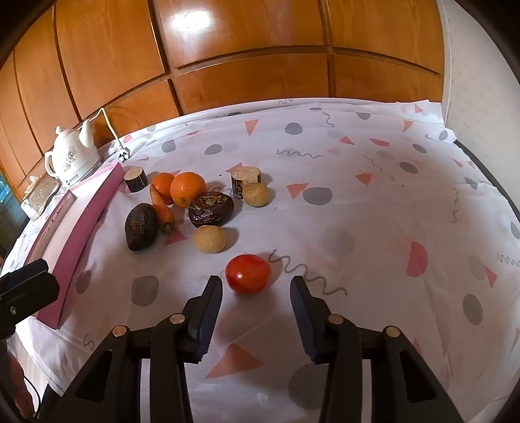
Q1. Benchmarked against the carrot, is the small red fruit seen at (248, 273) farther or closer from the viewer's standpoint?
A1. Closer.

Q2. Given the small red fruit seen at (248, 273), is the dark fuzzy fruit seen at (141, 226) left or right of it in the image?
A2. Left.

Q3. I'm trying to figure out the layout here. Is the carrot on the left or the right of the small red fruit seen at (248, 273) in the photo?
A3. Left.

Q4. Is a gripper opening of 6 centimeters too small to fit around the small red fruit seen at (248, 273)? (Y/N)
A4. N.

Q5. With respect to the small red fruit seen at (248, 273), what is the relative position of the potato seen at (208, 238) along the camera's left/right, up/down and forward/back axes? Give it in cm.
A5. 3.3 centimeters left, 2.1 centimeters up, 3.2 centimeters forward.

